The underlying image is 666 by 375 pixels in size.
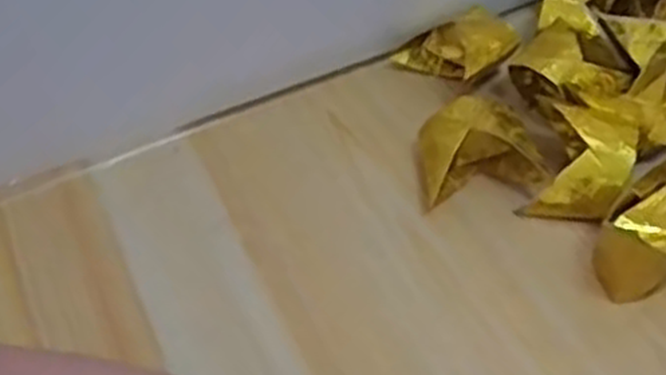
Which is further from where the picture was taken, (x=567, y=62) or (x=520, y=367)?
(x=567, y=62)

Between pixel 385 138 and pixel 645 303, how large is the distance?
0.143 m

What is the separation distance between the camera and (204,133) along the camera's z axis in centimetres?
44.0

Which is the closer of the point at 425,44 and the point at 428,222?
the point at 428,222

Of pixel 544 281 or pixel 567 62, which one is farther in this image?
pixel 567 62

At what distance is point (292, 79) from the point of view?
1.501 ft

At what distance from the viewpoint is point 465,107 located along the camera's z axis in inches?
15.99

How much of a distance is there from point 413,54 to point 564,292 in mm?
158

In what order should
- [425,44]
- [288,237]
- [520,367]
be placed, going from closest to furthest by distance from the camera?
[520,367] → [288,237] → [425,44]

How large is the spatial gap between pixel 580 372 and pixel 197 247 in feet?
0.555

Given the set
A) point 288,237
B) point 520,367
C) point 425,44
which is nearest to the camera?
point 520,367

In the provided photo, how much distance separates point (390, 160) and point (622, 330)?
0.131 metres

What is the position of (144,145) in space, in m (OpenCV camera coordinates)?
(-0.096, -0.021, 0.431)

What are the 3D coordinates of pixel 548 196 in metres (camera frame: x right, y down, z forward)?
(0.097, 0.004, 0.397)

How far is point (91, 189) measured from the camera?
0.411 meters

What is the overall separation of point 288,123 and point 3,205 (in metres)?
0.147

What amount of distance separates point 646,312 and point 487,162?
0.099 metres

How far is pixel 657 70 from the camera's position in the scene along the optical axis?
41.8 cm

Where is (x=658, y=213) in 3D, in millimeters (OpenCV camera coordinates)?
(139, 11, 381)

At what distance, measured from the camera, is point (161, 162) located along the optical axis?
16.75 inches

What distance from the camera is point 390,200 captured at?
416 mm

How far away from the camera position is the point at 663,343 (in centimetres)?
36.7

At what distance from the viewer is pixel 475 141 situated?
415 mm
